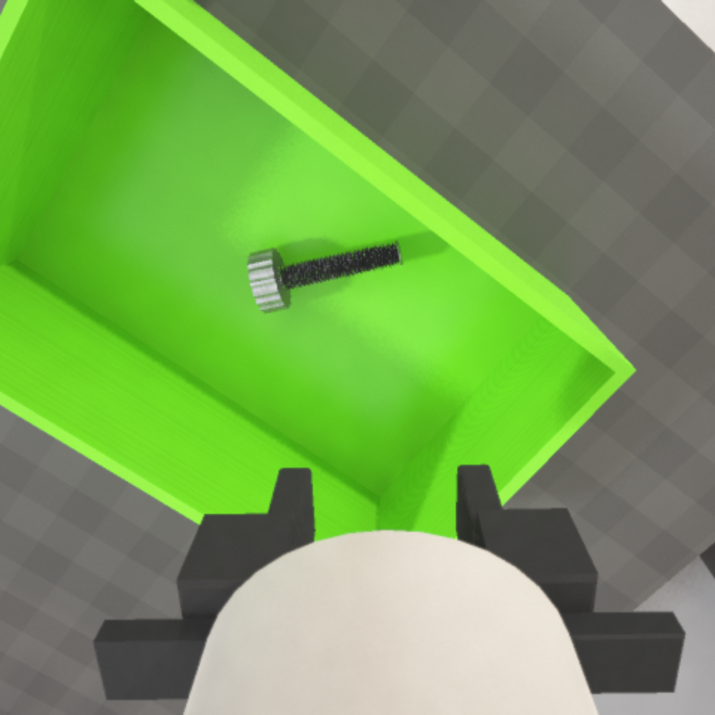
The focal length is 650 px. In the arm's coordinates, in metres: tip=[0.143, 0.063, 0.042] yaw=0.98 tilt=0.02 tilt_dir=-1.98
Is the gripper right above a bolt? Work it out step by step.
Bolt: at (280, 279)
Where the gripper would land: (388, 332)
Gap right in the picture ≈ -0.040 m
Gap up in the picture ≈ 0.027 m
Picture right, in the arm's axes = (cos(yaw), sin(yaw)) = (cos(0.98), sin(0.98)) = (0.557, 0.830)
Picture up, in the arm's axes = (-sin(yaw), cos(yaw)) = (-0.830, 0.557)
Move = gap right · picture right + gap up · picture up = -0.040 · (0.557, 0.830) + 0.027 · (-0.830, 0.557) = (-0.045, -0.018) m
Target = tip + move = (0.143, 0.063) + (-0.045, -0.018) = (0.098, 0.045) m
Length of the move = √((-0.045)² + (-0.018)²) = 0.048 m
Lined up (within 0.02 m)? 0.048 ≥ 0.02, so no
